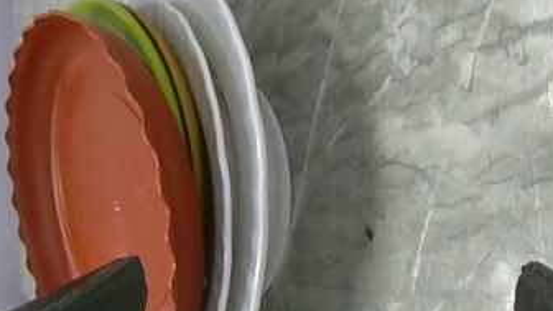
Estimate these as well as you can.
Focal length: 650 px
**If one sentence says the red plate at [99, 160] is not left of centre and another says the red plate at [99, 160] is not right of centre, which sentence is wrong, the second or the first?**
the first

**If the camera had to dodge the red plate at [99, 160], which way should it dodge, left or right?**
right

